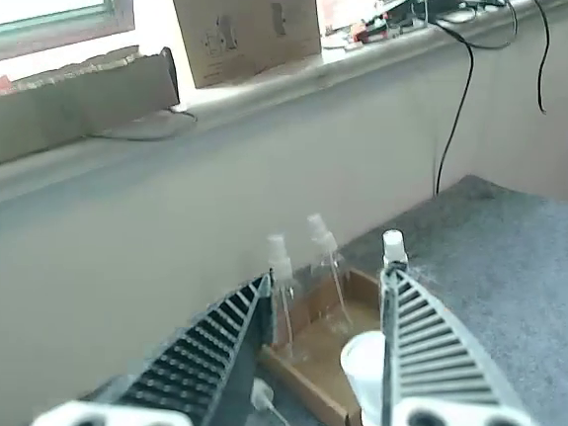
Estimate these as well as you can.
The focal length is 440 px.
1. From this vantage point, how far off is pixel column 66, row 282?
47.2 centimetres
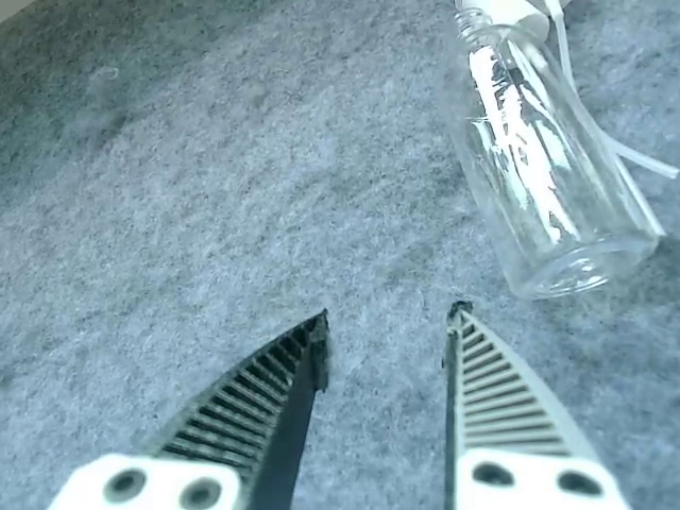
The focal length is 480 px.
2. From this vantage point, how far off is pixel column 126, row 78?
28.3 centimetres
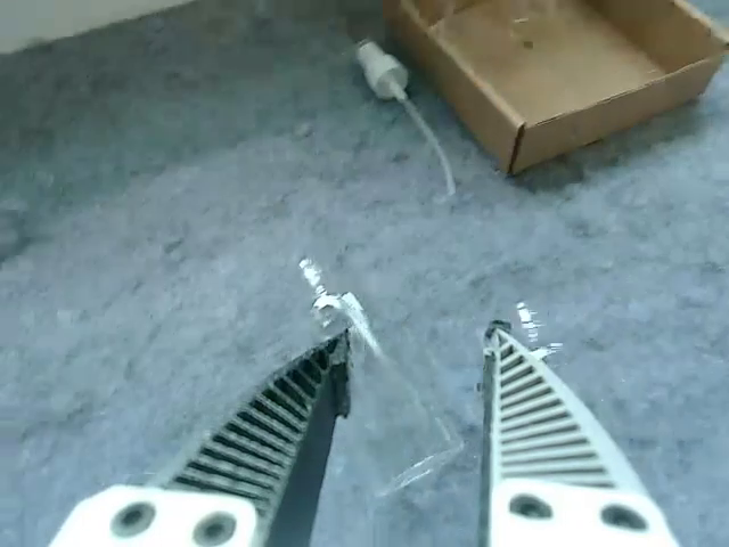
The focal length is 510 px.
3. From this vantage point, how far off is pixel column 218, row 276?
27.9 centimetres
